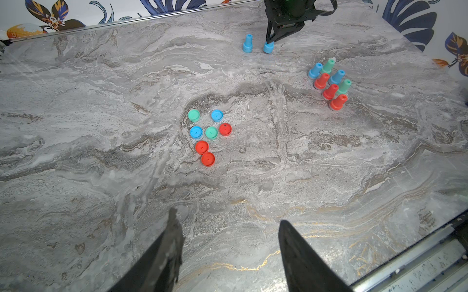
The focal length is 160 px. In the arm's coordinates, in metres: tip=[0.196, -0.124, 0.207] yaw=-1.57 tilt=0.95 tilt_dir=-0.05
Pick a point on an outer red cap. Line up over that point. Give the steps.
Outer red cap: pixel (208, 156)
Spot straight below the gripper: (222, 228)
Error right in the image ≈ -0.028 m
Error up in the image ≈ 0.117 m
Image right, in the arm's axes = (cos(yaw), sin(yaw)) = (cos(-1.57), sin(-1.57)) = (0.001, -1.000)
Image up, in the arm's axes = (-sin(yaw), cos(yaw)) = (1.000, 0.001)
Move = error right × image right + error up × image up = -0.028 × (0.001, -1.000) + 0.117 × (1.000, 0.001) = (0.117, 0.028) m
Target = tip + move = (0.196, -0.124) + (0.117, 0.028) = (0.313, -0.096) m
Distance to move = √(0.117² + 0.028²) = 0.120 m
Lined up already (within 0.02 m)? 0.120 ≥ 0.02, so no
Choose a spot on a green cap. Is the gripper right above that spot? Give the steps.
Green cap: pixel (194, 114)
Spot straight below the gripper: (222, 228)
Error right in the image ≈ -0.065 m
Error up in the image ≈ 0.210 m
Image right, in the arm's axes = (cos(yaw), sin(yaw)) = (cos(-1.57), sin(-1.57)) = (0.001, -1.000)
Image up, in the arm's axes = (-sin(yaw), cos(yaw)) = (1.000, 0.001)
Move = error right × image right + error up × image up = -0.065 × (0.001, -1.000) + 0.210 × (1.000, 0.001) = (0.210, 0.065) m
Target = tip + move = (0.196, -0.124) + (0.210, 0.065) = (0.406, -0.059) m
Distance to move = √(0.210² + 0.065²) = 0.220 m
Lined up (within 0.02 m)? 0.220 ≥ 0.02, so no
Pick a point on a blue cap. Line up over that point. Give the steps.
Blue cap: pixel (195, 131)
Spot straight below the gripper: (222, 228)
Error right in the image ≈ -0.058 m
Error up in the image ≈ 0.168 m
Image right, in the arm's axes = (cos(yaw), sin(yaw)) = (cos(-1.57), sin(-1.57)) = (0.001, -1.000)
Image up, in the arm's axes = (-sin(yaw), cos(yaw)) = (1.000, 0.001)
Move = error right × image right + error up × image up = -0.058 × (0.001, -1.000) + 0.168 × (1.000, 0.001) = (0.168, 0.058) m
Target = tip + move = (0.196, -0.124) + (0.168, 0.058) = (0.364, -0.066) m
Distance to move = √(0.168² + 0.058²) = 0.178 m
Lined up already (within 0.02 m)? 0.178 ≥ 0.02, so no
